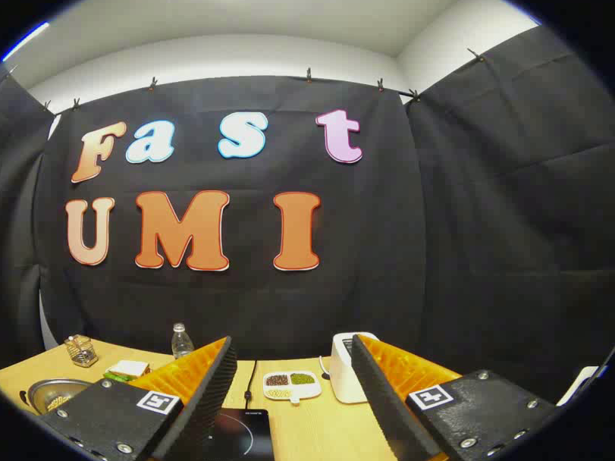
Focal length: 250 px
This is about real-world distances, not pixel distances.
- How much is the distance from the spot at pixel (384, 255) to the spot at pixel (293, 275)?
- 14.5 in
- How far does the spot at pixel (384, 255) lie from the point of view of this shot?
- 36.4 in
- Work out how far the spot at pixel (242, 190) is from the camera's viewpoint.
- 33.2 in
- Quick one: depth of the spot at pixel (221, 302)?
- 31.2 in
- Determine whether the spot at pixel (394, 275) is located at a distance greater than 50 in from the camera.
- nope
